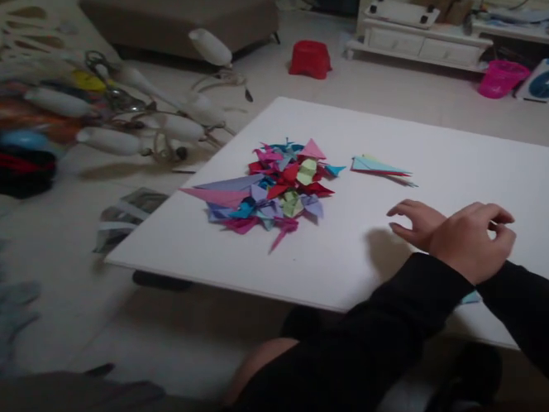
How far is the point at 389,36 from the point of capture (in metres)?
1.337

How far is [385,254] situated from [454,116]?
1.367 metres

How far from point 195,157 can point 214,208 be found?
793 mm

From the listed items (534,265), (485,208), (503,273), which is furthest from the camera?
(534,265)

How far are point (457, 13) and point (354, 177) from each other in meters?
1.915

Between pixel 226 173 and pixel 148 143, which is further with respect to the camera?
pixel 148 143

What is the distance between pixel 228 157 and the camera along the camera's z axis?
0.651 meters

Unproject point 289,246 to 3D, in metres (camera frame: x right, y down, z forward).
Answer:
(0.033, 0.096, 0.505)

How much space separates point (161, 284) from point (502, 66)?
231.5 centimetres

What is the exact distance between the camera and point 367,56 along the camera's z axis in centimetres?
168.9

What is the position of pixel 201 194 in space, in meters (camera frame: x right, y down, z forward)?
(-0.136, -0.036, 0.600)

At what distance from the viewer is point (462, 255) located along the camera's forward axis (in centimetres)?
22.5

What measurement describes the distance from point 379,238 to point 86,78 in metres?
1.693

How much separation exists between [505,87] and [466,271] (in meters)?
2.047

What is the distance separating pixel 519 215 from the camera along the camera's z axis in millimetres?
462

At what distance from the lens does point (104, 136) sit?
1018mm

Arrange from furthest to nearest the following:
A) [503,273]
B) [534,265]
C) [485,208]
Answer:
[534,265]
[503,273]
[485,208]

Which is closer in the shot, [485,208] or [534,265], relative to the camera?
[485,208]

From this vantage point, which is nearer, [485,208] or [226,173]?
[485,208]

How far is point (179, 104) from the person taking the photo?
0.967 meters

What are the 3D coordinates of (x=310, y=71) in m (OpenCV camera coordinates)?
(0.205, -1.098, 1.479)

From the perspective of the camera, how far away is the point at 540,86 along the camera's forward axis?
44.60 inches

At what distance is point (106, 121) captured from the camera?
1.362 meters
